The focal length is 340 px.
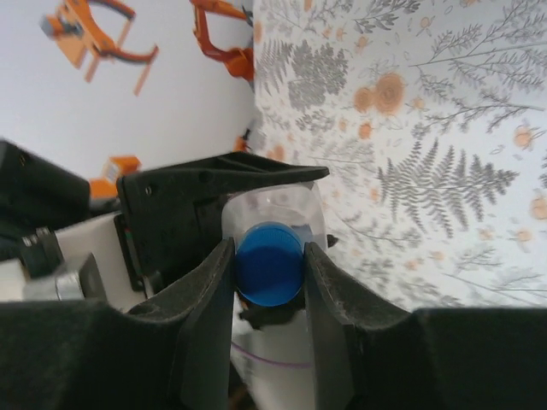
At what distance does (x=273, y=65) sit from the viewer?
0.607 metres

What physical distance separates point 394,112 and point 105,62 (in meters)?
0.525

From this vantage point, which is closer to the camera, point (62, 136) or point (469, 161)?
point (469, 161)

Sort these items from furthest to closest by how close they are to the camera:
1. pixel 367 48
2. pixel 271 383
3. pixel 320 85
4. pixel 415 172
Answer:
pixel 271 383 > pixel 320 85 > pixel 367 48 > pixel 415 172

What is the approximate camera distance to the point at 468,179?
313 millimetres

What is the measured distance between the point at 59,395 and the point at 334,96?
47.7 cm

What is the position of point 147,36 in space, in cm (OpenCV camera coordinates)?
(-24.2, -31.8, 63.3)

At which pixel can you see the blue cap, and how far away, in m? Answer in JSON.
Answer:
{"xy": [269, 272], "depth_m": 0.139}

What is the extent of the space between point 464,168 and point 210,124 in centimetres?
54.5

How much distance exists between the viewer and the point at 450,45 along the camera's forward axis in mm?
309

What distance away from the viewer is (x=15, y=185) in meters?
0.205

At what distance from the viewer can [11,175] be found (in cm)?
20.3

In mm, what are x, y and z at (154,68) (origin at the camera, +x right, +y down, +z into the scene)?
(-236, -264, 653)

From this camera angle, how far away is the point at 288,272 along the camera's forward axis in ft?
0.455

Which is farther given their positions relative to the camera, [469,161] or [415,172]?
[415,172]

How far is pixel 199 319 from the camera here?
0.244 feet

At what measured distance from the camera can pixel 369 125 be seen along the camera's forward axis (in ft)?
1.366

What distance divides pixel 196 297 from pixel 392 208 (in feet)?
1.174
